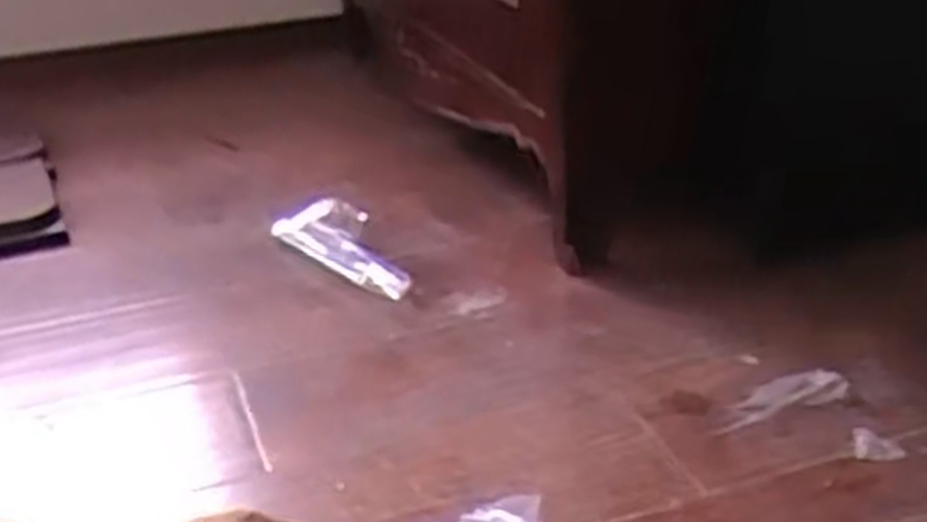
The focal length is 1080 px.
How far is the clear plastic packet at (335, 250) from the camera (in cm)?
113.7
